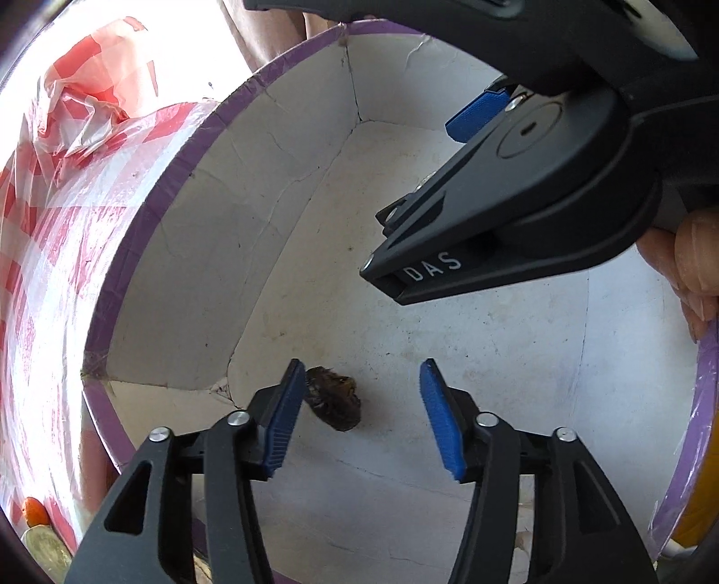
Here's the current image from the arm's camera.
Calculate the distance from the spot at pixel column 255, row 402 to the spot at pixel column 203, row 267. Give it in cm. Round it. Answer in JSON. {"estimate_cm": 9}
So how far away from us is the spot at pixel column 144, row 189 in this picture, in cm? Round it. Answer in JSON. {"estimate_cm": 10}
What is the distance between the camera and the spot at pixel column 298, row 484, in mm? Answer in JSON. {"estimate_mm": 145}
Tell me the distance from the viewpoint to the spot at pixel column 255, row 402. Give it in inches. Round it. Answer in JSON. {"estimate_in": 3}
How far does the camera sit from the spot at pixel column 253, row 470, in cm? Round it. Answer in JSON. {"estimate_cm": 6}
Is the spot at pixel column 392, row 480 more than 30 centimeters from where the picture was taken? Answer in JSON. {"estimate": false}
